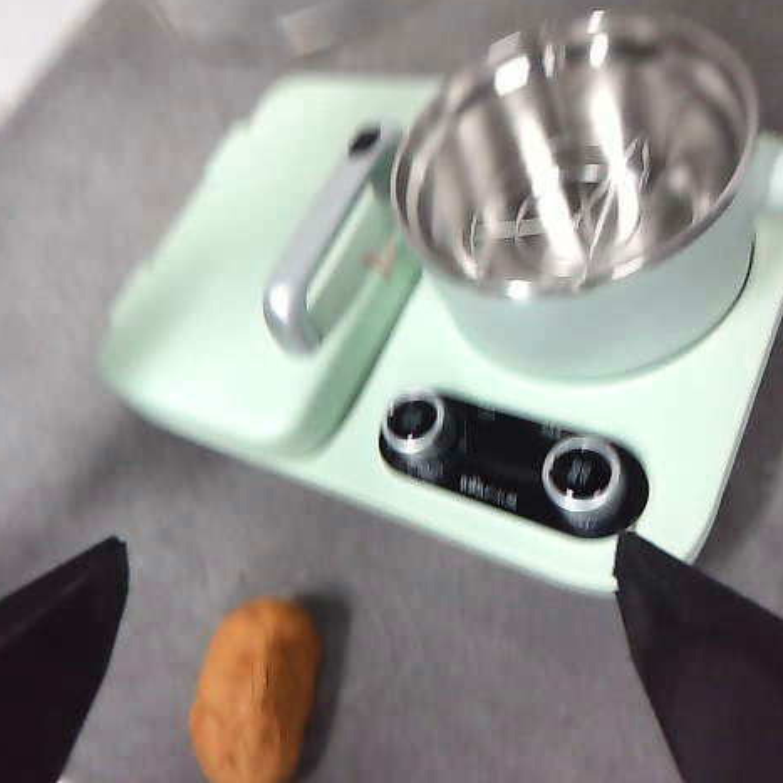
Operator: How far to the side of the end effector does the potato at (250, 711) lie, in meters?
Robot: left 0.058
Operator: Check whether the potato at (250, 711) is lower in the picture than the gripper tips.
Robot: yes
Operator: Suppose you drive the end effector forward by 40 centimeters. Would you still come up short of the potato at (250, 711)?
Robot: no
